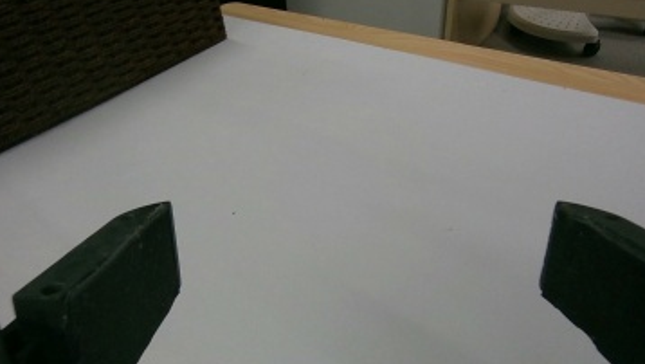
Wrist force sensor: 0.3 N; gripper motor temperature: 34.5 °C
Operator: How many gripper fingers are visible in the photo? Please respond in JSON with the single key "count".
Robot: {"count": 2}
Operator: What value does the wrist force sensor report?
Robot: The wrist force sensor reports 0.3 N.
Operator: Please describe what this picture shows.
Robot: The picture shows two dark gripper fingers above a mostly bare white surface with a light wooden edge, with part of a dark brown woven object visible at the upper left.
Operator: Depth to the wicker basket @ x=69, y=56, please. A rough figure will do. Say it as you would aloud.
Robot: sixteen inches
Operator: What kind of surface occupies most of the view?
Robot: A white tabletop with a wooden edge
